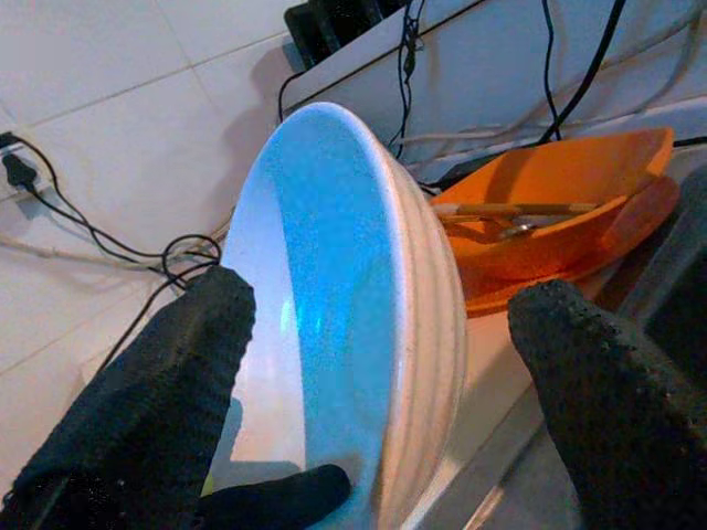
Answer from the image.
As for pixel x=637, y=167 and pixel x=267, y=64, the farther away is pixel x=267, y=64.
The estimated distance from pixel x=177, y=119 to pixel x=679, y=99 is 682 mm.
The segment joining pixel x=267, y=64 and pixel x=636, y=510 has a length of 873 mm.
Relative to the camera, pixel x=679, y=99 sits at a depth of 392 mm.
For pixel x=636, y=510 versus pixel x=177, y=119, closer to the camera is pixel x=636, y=510.
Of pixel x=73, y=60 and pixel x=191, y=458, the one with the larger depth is pixel x=73, y=60.
